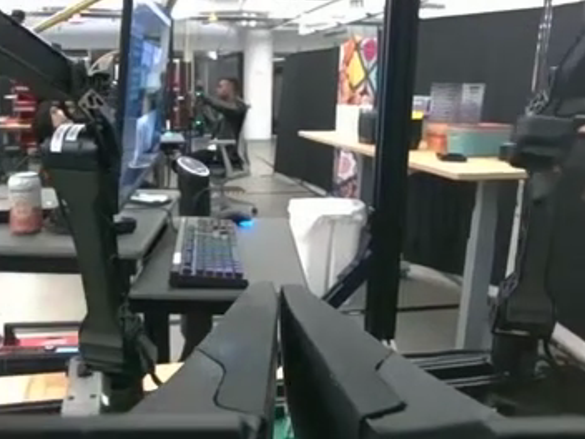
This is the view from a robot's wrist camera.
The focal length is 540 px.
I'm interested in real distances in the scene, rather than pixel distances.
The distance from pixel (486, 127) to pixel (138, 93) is 1878 millimeters.
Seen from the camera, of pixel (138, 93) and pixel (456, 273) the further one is pixel (456, 273).
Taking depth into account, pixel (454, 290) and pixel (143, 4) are 2867 millimeters apart.
